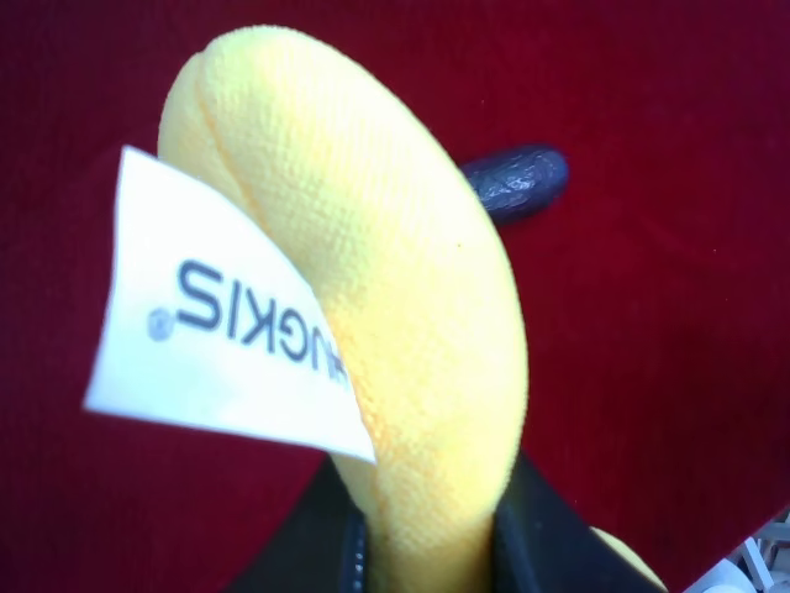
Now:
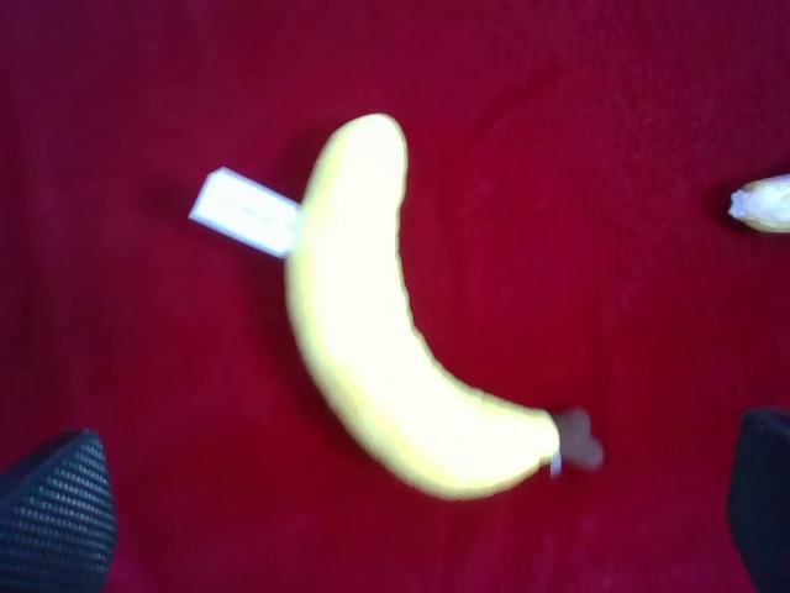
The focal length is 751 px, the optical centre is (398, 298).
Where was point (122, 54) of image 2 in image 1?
out of view
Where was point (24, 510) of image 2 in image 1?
on the gripper
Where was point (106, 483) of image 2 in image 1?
on the gripper
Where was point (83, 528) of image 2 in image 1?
on the gripper
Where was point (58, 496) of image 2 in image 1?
on the gripper
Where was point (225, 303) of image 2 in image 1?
out of view
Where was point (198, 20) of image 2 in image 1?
out of view
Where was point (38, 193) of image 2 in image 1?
out of view
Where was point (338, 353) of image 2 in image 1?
out of view
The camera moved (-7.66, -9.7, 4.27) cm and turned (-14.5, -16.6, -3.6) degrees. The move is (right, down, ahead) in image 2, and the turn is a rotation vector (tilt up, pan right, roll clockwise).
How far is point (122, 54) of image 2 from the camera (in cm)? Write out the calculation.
In image 1: out of view, so can't triangulate
Depth ≈ 32.4 cm
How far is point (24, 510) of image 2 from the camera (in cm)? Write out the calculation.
In image 1: it moves with the camera, so can't triangulate
Depth ≈ 9.5 cm
